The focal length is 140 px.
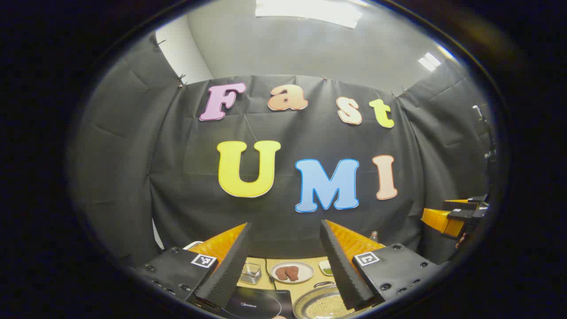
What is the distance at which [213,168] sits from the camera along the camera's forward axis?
0.712 m

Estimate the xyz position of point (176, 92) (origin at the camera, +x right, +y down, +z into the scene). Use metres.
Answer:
(-0.908, -0.655, 0.813)

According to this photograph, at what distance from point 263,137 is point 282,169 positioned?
234 millimetres

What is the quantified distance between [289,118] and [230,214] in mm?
705

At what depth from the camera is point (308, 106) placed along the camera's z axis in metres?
0.826

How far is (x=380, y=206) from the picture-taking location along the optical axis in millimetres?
681

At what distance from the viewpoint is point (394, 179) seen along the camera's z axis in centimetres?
71.9

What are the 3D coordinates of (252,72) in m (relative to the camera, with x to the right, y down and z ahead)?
(-0.507, -1.632, 1.855)

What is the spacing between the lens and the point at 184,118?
0.790 metres

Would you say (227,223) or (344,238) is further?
(227,223)

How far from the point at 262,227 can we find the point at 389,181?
2.704 feet

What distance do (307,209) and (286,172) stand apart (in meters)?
0.245

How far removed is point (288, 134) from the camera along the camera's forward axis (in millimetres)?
782

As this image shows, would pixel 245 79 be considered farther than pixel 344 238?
Yes

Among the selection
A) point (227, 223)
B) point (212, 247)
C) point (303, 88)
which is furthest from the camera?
point (303, 88)

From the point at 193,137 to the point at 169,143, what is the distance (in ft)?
0.621

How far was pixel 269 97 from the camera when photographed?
85.6 centimetres

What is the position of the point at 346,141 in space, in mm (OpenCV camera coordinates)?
(376, -130, 779)

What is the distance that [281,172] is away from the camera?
0.717 metres

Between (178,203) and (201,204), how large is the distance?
0.183m

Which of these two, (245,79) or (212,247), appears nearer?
(212,247)

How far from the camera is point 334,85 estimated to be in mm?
910

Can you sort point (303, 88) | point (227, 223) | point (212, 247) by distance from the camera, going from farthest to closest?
1. point (303, 88)
2. point (227, 223)
3. point (212, 247)
